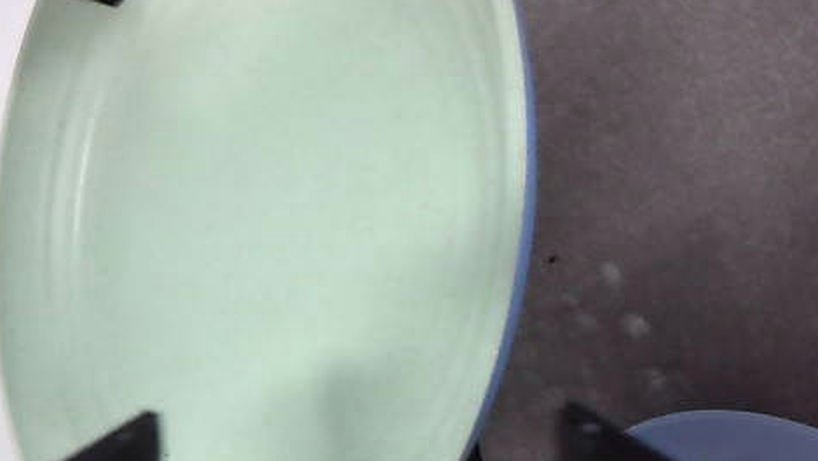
Is 97 millimetres more than the distance from the fingertips to the pale green round plate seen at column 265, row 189? Format: JSON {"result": true}
